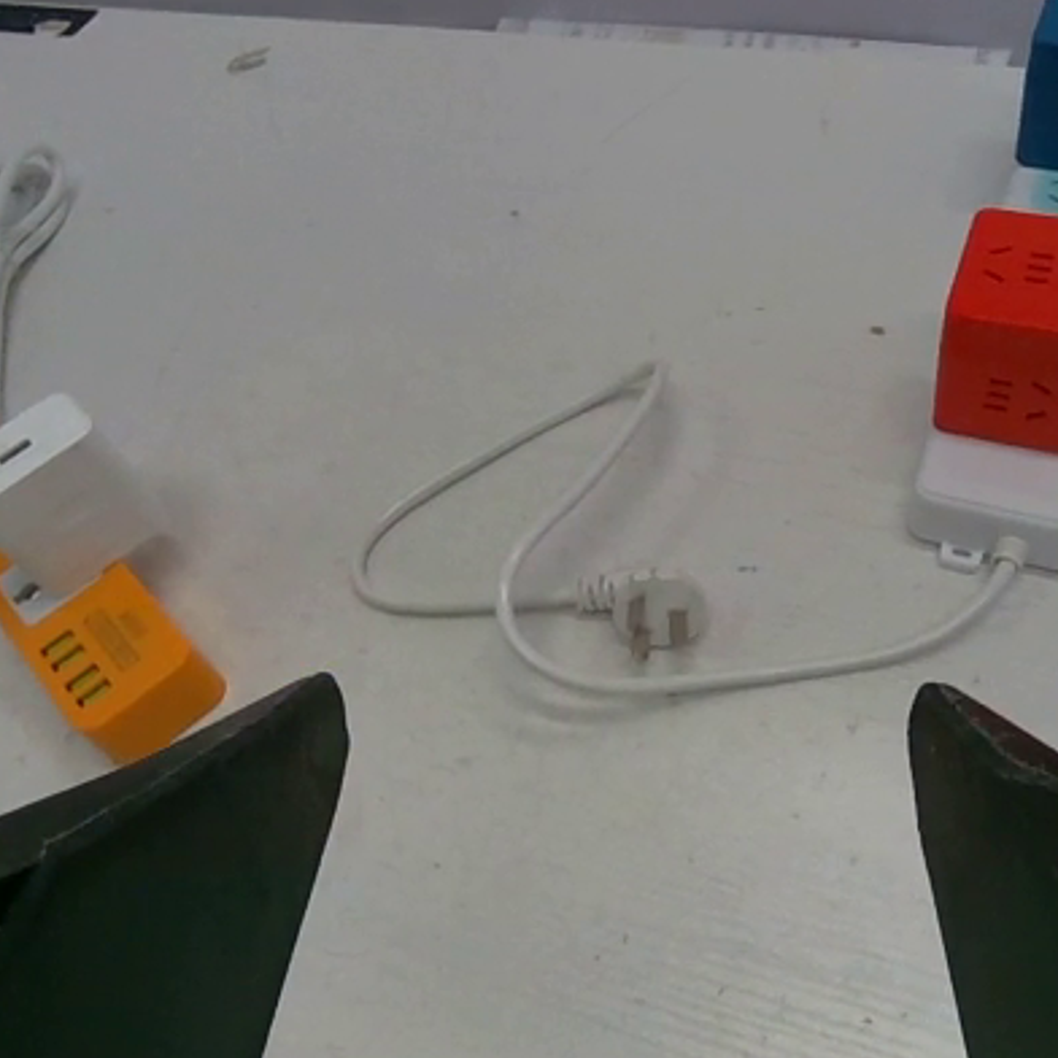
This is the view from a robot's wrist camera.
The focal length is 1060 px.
Sliding the white plug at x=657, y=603 toward the red block at x=1035, y=325? Push it left or right, as the camera sees it? Answer: right
Standing equally far from each, which of the red block at x=1035, y=325 or the white plug would call for the longer focal length to fill the shot? Answer: the white plug
With 12 o'clock as straight ahead, which is closer to the direction of the red block at x=1035, y=325 for a viewer in front of the camera looking back at it: 9 o'clock or 3 o'clock? Answer: 9 o'clock
